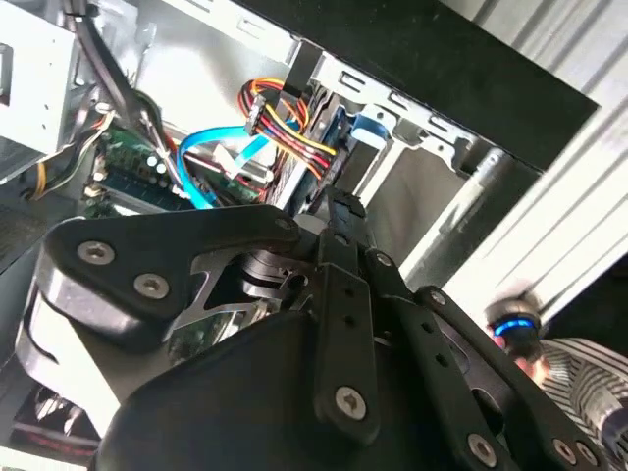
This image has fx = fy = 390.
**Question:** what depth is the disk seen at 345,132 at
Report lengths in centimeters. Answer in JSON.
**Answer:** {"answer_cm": 19.7}

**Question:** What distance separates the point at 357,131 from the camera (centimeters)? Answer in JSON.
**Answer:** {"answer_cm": 18.6}

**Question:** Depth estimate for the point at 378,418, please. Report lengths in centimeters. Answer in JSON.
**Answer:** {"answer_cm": 6.3}

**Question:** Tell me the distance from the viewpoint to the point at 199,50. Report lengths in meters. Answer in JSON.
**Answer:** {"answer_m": 0.316}

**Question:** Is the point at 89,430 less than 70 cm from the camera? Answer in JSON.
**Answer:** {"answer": true}

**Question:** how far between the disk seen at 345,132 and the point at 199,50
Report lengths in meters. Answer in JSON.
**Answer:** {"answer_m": 0.189}

